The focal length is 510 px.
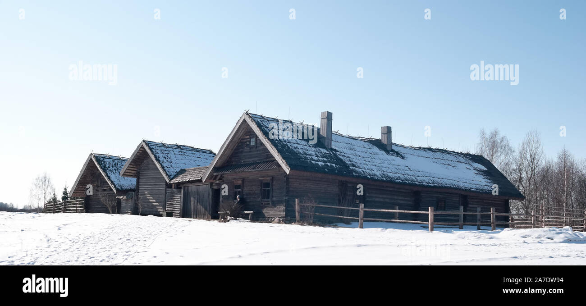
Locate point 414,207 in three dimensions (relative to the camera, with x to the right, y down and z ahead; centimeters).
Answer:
(683, 304, 2856)

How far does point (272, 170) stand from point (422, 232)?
314 inches

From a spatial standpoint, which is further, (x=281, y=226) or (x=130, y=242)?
(x=281, y=226)

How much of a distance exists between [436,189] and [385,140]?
16.0 ft

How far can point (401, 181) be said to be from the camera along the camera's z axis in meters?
26.5

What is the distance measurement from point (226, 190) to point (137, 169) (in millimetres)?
10467

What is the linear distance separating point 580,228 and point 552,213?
2233 centimetres

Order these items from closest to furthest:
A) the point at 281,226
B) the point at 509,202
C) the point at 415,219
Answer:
the point at 281,226, the point at 415,219, the point at 509,202

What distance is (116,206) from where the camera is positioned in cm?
3750

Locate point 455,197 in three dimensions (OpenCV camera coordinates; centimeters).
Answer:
(985, 267, 3072)

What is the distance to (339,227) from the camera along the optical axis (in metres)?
21.2

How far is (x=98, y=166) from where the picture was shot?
3725 cm

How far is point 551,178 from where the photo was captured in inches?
2190

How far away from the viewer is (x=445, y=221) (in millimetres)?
30562

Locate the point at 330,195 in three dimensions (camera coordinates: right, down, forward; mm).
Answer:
(1826, 2055, 24656)

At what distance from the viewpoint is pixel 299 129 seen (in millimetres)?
27031

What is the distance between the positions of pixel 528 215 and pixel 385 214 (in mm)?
6794

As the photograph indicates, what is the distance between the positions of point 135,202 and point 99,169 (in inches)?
177

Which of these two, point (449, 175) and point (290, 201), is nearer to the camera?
point (290, 201)

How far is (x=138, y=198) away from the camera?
3431 cm

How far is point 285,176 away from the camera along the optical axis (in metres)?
23.5

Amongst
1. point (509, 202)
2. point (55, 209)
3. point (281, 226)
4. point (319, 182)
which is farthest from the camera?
point (55, 209)
